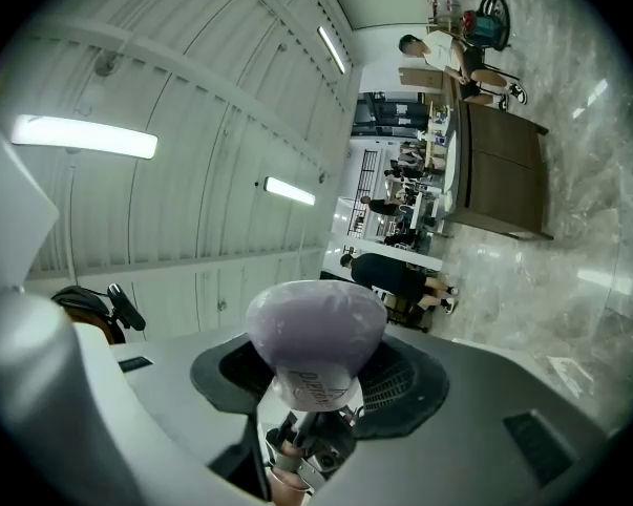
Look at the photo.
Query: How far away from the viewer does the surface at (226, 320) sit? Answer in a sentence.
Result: Seen from the camera, the surface at (226, 320) lies at a depth of 218.8 cm.
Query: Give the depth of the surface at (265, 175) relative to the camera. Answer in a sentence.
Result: From the viewpoint of this photo, the surface at (265, 175) is 206.3 cm away.
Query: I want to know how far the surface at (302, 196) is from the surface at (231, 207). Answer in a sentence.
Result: distance from the surface at (302, 196) to the surface at (231, 207) is roughly 113.1 cm
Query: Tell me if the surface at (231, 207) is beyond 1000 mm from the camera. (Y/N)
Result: Y
